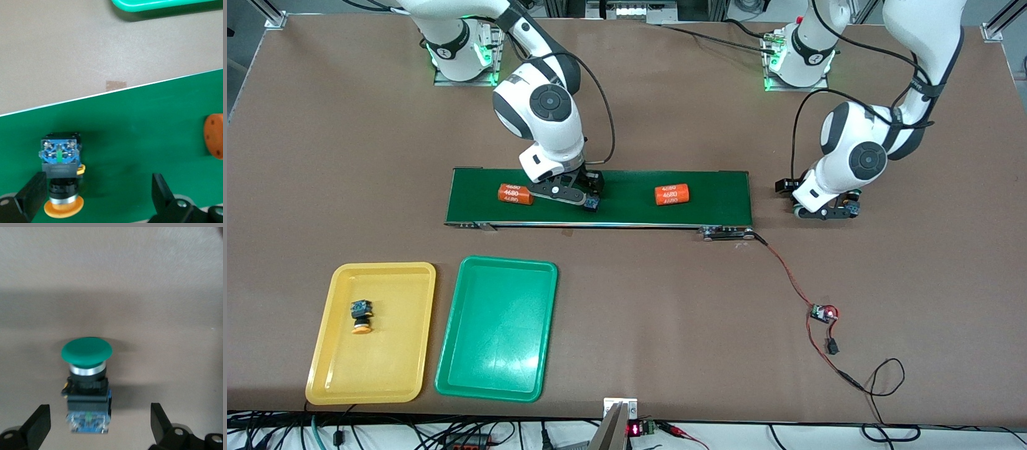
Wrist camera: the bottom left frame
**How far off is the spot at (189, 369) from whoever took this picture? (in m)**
0.162 m

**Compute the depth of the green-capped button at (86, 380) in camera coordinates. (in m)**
0.135 m

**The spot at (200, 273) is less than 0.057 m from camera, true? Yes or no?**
no

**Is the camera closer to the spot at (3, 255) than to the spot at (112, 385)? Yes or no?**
yes

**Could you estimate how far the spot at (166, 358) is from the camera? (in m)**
0.159 m

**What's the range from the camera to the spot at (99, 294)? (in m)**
0.141 m

